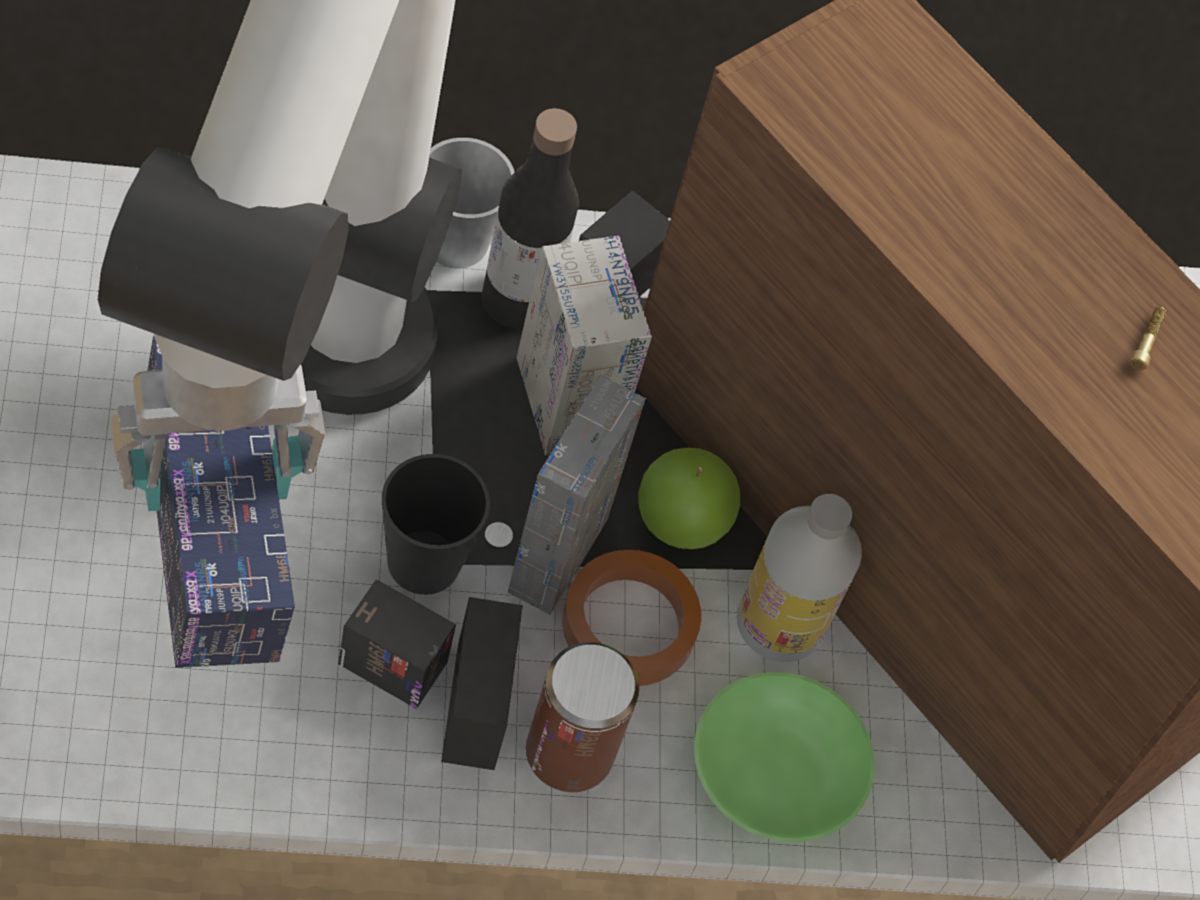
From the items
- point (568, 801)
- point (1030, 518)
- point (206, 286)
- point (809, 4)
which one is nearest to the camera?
point (206, 286)

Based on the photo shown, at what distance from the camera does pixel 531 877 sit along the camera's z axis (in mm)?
2649

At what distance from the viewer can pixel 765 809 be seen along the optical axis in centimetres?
193.2

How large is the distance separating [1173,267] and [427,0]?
1.717 feet

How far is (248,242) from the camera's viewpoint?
1481 millimetres

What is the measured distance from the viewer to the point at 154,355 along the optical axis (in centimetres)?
175.8

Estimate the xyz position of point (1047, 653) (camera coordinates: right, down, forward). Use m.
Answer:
(0.307, 0.140, 1.808)

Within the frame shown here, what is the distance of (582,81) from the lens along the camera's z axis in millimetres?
2492

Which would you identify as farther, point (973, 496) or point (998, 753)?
point (998, 753)

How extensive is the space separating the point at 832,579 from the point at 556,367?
0.877 ft

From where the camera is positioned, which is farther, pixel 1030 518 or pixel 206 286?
pixel 1030 518

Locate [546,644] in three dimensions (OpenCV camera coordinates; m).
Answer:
(-0.040, 0.146, 1.977)

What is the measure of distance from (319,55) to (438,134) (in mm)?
1074

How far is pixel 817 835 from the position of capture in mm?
1901

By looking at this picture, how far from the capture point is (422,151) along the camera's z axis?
1836 mm

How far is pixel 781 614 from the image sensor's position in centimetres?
193.9

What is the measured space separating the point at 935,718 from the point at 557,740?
1.020ft
